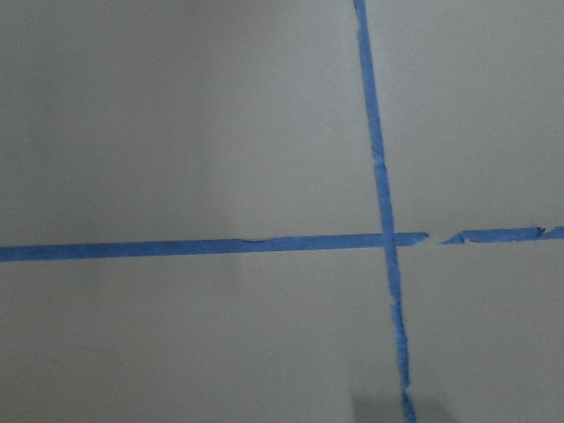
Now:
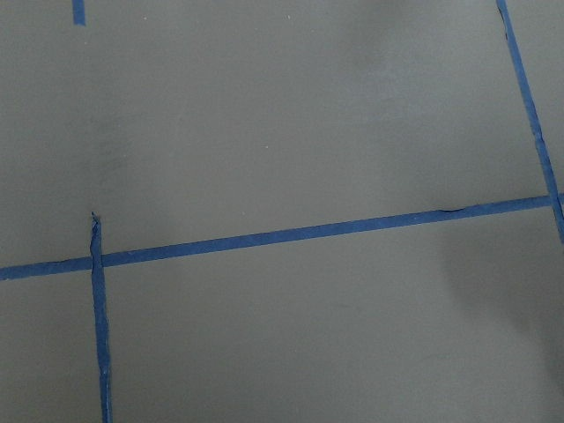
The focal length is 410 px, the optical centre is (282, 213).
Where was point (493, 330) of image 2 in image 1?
[282, 395]
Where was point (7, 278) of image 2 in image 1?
out of view
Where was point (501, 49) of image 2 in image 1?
[351, 53]
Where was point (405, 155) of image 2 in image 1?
[206, 168]
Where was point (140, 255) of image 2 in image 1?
out of view
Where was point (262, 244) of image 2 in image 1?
out of view
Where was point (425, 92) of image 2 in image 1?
[245, 94]
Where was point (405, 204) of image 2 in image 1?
[195, 227]
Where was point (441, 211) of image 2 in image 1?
[239, 241]
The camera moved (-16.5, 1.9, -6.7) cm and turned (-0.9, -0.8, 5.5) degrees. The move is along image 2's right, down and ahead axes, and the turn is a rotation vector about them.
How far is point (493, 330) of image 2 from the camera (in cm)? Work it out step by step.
In image 1: (282, 395)
Lens distortion: small
Corrected for the turn = (282, 395) rotated by (0.9, 0.8, -5.5) degrees = (305, 386)
Parallax in x = 305 - 493 = -188 px
Pixels from centre = 305 - 282 = 23 px
Depth = (focal length * move right - pixels from centre * move ahead) / parallax = (410 * (-16.5) - 23 * (-6.7)) / (-188) = (-6765 - (-154.1)) / (-188) = -6610.9 / (-188) = 35.2 cm
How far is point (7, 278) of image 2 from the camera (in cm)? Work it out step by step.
In image 1: out of view, so can't triangulate
Depth: about 31.8 cm
